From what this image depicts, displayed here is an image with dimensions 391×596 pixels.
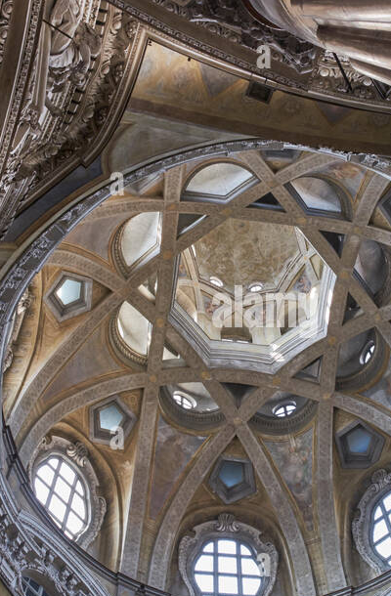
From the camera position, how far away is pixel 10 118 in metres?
9.79

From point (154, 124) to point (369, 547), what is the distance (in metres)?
10.6

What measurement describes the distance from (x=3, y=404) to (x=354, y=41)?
11.4 meters

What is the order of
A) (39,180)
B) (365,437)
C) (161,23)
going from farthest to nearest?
(365,437) > (39,180) > (161,23)

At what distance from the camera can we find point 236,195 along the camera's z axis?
61.0ft

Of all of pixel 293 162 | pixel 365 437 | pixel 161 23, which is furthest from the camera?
pixel 365 437

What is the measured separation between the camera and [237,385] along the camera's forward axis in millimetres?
21188

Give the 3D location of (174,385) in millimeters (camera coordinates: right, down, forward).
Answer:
(-456, 1943, 20963)

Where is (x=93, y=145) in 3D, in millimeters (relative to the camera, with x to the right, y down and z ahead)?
(-1266, -1905, 12146)

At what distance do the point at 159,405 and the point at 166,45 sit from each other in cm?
1105

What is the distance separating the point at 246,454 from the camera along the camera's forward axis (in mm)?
20655

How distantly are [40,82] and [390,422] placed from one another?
12.2 m

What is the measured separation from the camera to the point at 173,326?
20638mm

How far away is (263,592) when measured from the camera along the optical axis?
18844mm

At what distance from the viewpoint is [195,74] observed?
1223 centimetres

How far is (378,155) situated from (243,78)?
210 cm

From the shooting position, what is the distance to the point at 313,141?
12418 millimetres

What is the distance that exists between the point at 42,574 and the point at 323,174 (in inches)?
349

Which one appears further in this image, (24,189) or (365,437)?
(365,437)

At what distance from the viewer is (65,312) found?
18439 mm

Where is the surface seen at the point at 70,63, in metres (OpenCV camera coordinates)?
(-1.33, -2.53, 10.54)

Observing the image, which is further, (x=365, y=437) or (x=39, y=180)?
(x=365, y=437)

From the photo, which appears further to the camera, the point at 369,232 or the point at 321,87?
the point at 369,232
